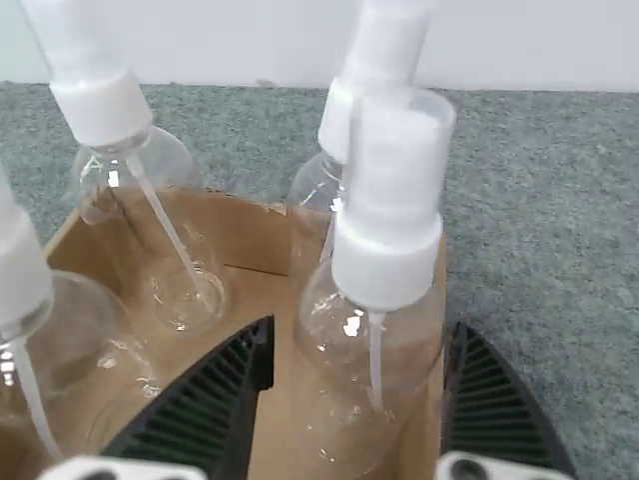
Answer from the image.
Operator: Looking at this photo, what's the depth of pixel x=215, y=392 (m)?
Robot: approximately 0.096 metres
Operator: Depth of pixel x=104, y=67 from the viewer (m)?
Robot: approximately 0.122 metres
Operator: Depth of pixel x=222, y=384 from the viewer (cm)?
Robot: approximately 10.0 centimetres
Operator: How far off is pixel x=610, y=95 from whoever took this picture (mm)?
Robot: approximately 356 millimetres
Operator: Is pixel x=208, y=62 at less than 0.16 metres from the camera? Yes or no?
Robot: no
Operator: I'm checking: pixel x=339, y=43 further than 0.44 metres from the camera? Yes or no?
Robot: no
